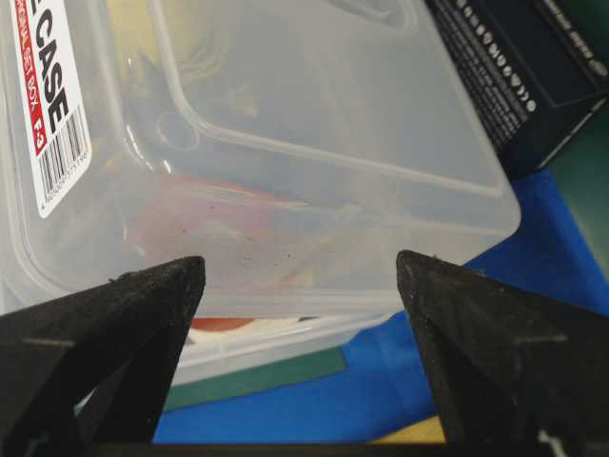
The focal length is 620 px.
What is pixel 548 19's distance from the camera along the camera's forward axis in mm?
376

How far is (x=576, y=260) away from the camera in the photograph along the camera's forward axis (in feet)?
1.324

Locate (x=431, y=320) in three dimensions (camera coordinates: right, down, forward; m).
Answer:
(0.028, 0.018, 0.130)

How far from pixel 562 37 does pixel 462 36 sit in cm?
6.0

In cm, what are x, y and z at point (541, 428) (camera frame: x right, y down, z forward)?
(3.2, 2.5, 8.1)

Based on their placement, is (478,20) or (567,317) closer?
(567,317)

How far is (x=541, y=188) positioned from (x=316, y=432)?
9.11 inches

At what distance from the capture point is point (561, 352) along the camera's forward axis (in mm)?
84

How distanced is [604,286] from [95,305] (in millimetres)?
371

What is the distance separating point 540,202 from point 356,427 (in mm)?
203

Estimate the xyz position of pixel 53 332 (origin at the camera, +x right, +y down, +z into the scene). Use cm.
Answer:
(-3.7, 1.4, 9.3)

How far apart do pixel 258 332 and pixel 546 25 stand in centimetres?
25.4

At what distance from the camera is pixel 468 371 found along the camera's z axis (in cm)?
12.4

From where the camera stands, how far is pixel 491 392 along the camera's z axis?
4.64 inches

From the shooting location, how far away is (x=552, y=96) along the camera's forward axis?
13.63 inches

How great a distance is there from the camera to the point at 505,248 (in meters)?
0.402

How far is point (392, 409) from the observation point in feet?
1.138

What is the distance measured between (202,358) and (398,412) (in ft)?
0.411

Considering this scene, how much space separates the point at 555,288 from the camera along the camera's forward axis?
1.285 feet

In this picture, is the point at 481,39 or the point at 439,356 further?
the point at 481,39
